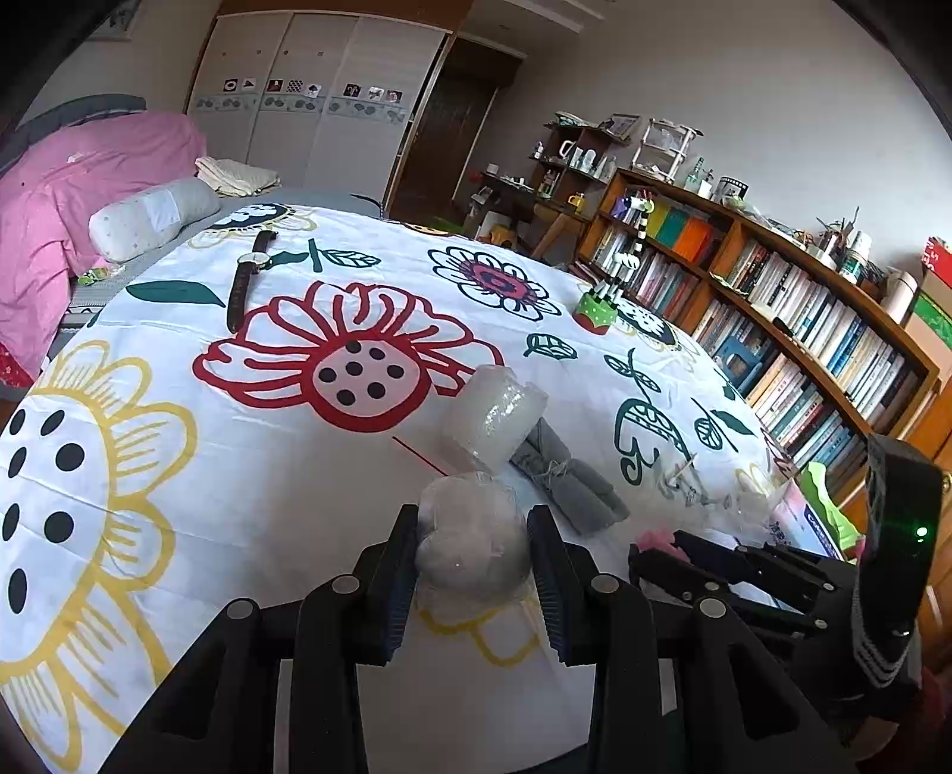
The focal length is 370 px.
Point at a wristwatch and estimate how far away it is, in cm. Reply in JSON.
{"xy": [244, 280], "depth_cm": 20.8}
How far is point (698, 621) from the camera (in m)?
0.060
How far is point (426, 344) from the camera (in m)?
0.247
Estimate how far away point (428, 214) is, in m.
3.439
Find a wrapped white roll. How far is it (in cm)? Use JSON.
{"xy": [494, 414], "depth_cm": 16.3}
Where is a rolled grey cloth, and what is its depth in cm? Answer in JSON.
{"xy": [569, 480], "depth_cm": 17.6}
